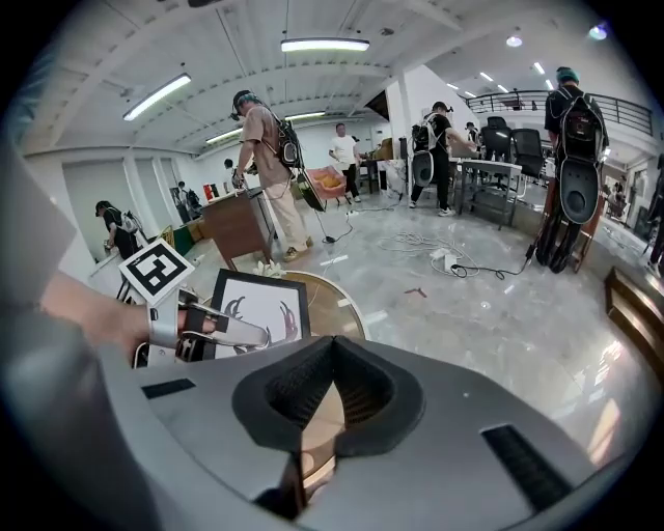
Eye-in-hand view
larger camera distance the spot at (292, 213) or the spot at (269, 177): the spot at (292, 213)
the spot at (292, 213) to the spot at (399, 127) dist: 3.55 m
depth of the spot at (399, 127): 2.80 m
